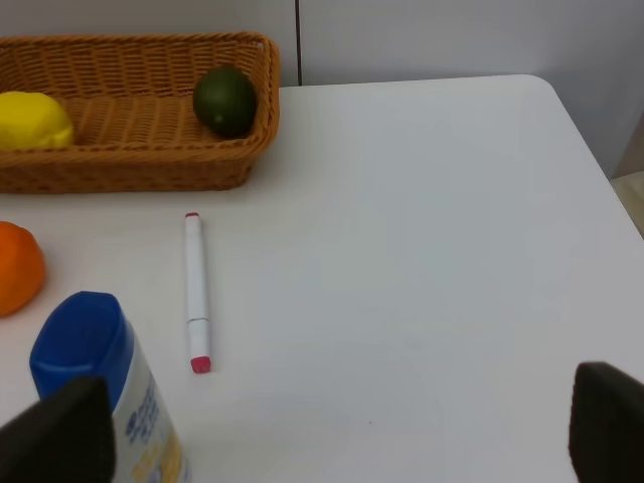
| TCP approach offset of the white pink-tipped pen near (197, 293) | 30.5 centimetres |
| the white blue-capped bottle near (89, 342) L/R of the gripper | Left |
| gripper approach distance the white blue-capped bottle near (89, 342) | 11.9 centimetres |
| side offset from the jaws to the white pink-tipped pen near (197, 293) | Left: 8.7 centimetres |
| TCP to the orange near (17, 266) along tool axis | 30.1 centimetres |
